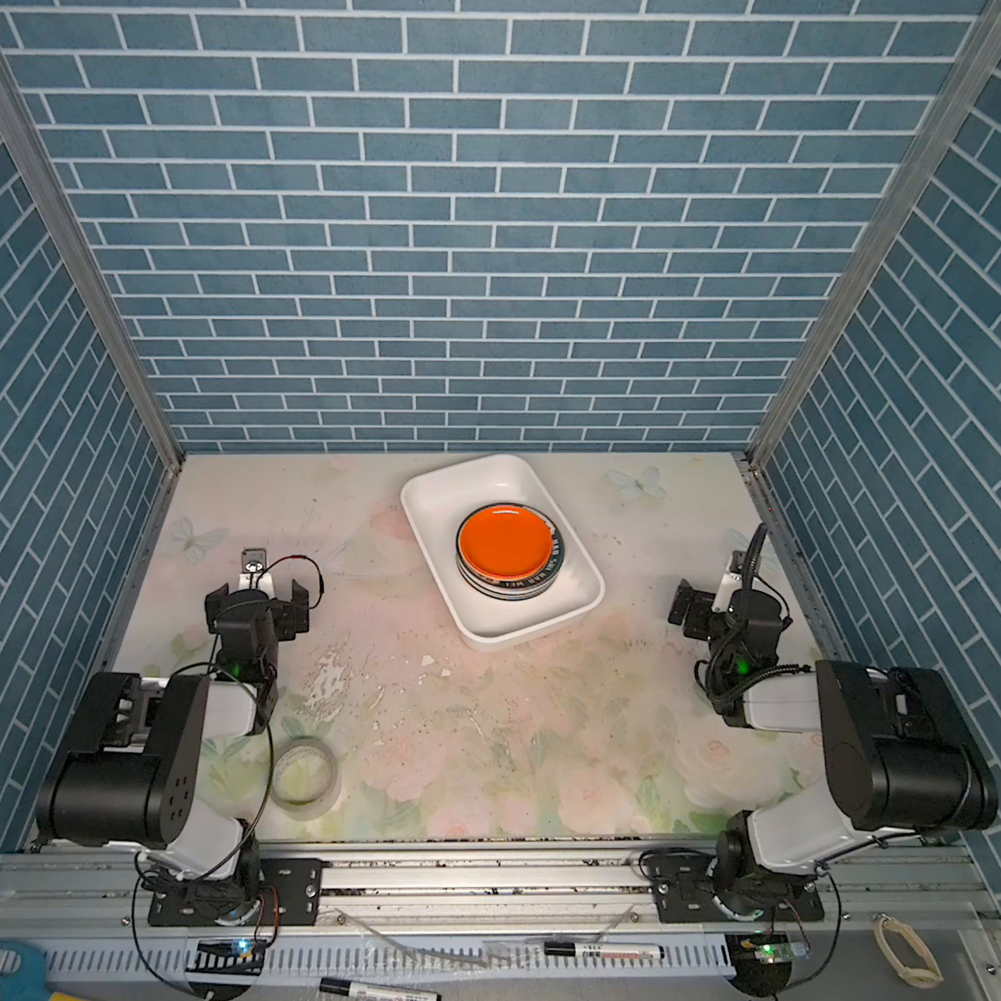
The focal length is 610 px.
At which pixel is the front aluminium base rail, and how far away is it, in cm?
(504, 923), 74.1 cm
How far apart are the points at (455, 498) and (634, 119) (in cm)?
64.3
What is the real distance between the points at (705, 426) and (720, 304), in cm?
29.0
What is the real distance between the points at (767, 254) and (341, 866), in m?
1.08
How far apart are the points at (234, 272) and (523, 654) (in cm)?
76.3
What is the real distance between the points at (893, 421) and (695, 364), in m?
0.33
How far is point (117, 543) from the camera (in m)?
1.08
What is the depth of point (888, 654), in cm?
92.0
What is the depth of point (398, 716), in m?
0.90
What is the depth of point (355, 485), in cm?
120.9
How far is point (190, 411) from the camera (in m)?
1.22
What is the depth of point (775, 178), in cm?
87.9
